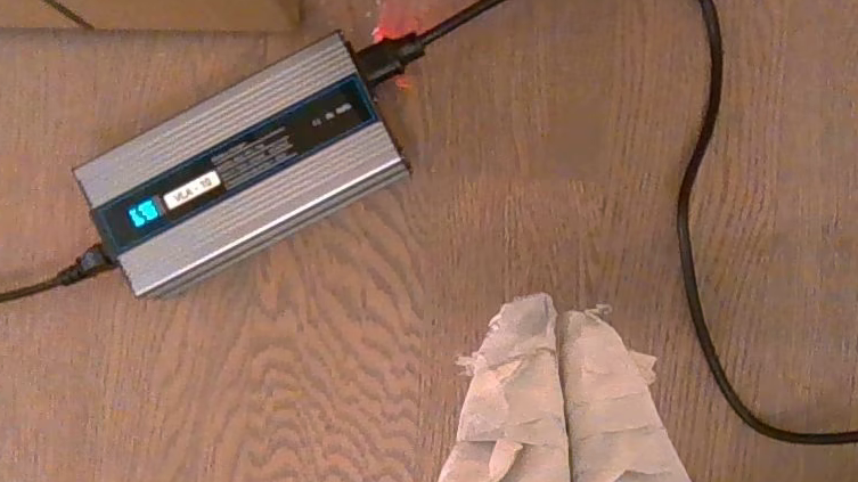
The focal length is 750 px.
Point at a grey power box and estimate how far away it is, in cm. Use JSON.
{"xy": [277, 150], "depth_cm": 53.2}
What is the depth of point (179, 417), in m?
0.594
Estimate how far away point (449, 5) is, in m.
0.573
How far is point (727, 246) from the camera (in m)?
0.574
